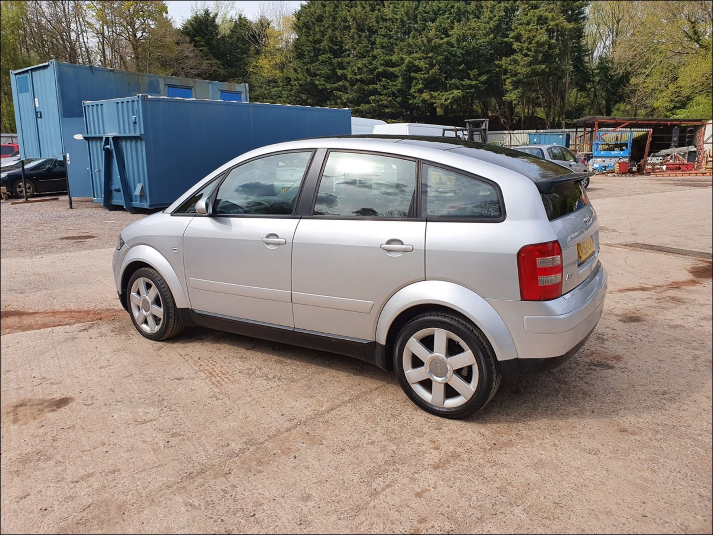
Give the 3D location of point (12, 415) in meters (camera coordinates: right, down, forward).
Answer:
(-1.09, 0.47, 1.79)

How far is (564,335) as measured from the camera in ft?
10.3

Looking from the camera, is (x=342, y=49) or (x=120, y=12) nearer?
(x=120, y=12)

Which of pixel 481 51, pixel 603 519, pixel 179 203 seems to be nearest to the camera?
pixel 603 519

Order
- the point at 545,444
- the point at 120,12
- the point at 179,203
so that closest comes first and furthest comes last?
the point at 545,444
the point at 179,203
the point at 120,12

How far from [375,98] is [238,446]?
41047 millimetres

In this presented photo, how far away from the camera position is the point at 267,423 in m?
3.40

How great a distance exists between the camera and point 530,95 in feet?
137

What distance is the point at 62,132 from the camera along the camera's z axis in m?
15.6

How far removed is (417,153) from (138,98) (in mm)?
11136

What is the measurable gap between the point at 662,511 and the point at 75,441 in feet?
9.51

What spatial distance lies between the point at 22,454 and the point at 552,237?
278 cm

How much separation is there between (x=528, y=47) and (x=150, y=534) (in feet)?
137

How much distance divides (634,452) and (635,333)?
2196mm

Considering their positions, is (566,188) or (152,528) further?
(566,188)

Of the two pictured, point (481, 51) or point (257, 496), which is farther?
point (481, 51)

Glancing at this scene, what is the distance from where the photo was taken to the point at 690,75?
2.99 m

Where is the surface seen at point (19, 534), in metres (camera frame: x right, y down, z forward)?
(-1.13, 0.90, 1.90)

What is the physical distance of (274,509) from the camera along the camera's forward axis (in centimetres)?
259

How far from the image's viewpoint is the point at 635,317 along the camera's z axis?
212 inches

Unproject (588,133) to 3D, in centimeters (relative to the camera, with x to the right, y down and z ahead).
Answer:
(1270, -735, 3105)

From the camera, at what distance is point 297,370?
4.19m

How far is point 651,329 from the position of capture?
502cm
